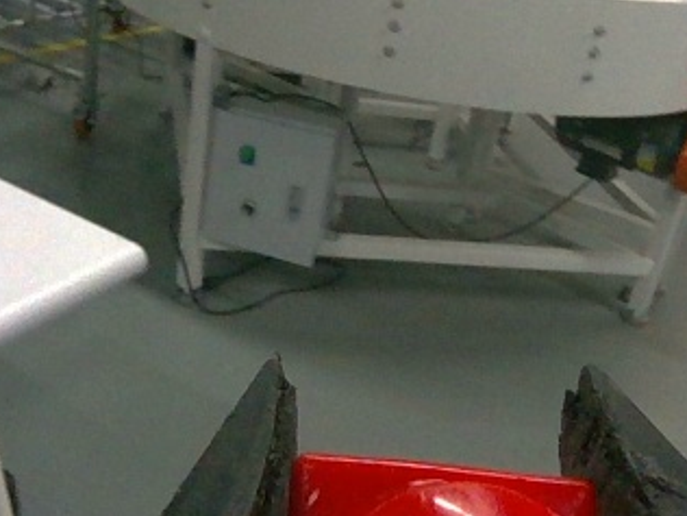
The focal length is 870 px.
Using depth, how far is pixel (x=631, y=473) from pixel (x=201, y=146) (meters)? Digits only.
1.77
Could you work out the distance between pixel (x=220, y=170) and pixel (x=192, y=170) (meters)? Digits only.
0.06
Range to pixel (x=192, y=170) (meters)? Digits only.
1.83
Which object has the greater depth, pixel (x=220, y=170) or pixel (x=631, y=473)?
pixel (x=220, y=170)
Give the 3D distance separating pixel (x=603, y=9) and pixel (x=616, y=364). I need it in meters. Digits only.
0.87
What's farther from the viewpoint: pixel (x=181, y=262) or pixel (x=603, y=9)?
pixel (x=181, y=262)
